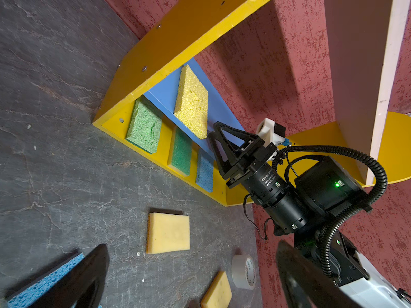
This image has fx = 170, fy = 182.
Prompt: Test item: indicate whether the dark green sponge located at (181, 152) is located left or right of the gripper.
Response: left

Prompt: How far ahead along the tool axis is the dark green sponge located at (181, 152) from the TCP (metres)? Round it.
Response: 0.35

